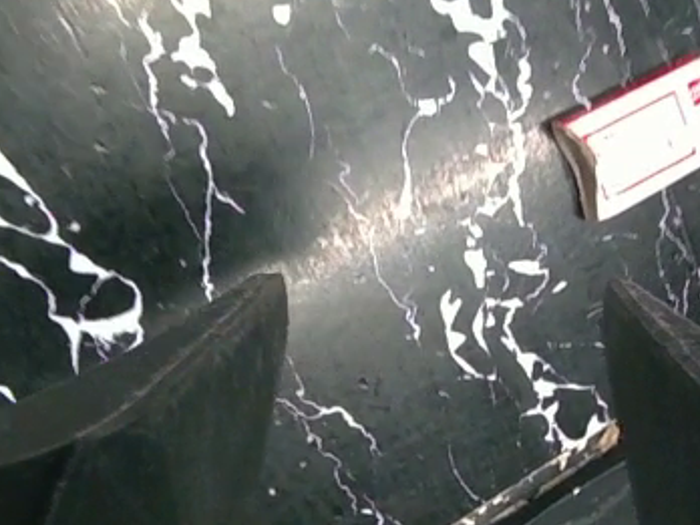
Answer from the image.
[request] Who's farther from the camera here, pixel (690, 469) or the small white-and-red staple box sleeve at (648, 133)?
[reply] the small white-and-red staple box sleeve at (648, 133)
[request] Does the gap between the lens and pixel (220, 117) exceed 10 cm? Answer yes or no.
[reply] yes
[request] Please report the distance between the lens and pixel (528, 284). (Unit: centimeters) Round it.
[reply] 29 cm
